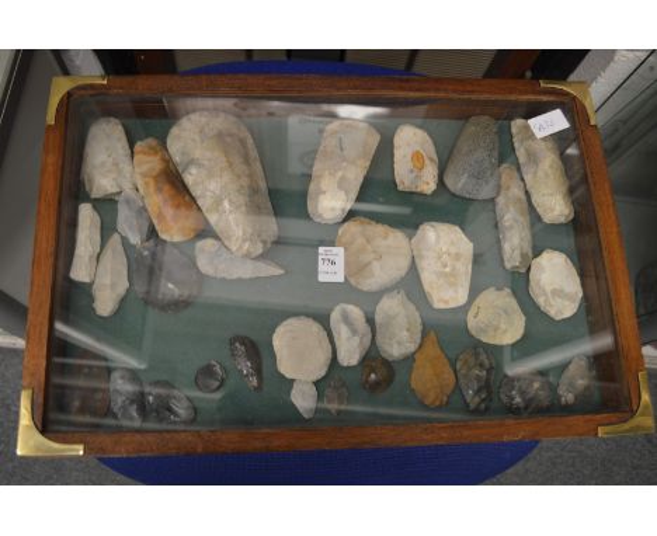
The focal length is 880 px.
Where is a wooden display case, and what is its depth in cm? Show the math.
Pixel: (315, 300)
Opposite edges: (34, 272), (624, 267)
Span in pixels = sqrt((624 - 34)**2 + (272 - 267)**2) = 590 px
Real span ~ 60.1 cm
Distance from the camera = focal length * real span / span in pixels = 880 * 60.1 / 590 = 89.6 cm
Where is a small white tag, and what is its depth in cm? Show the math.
Pixel: (548, 124)
Opposite edges: (531, 126), (567, 119)
Span in pixels = sqrt((567 - 531)**2 + (126 - 119)**2) = 37 px
Real span ~ 4.0 cm
Distance from the camera = focal length * real span / span in pixels = 880 * 4.0 / 37 = 95.1 cm
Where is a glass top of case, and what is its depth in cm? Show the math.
Pixel: (390, 264)
Opposite edges: (58, 264), (601, 272)
Span in pixels = sqrt((601 - 58)**2 + (272 - 264)**2) = 543 px
Real span ~ 56.6 cm
Distance from the camera = focal length * real span / span in pixels = 880 * 56.6 / 543 = 91.7 cm
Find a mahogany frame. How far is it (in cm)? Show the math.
Pixel: (339, 437)
Opposite edges: (35, 272), (625, 272)
Span in pixels = 625 - 35 = 590 px
Real span ~ 57.8 cm
Distance from the camera = focal length * real span / span in pixels = 880 * 57.8 / 590 = 86.2 cm
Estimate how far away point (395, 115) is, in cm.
96.2
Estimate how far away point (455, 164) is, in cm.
96.3
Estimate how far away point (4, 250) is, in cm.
96.8
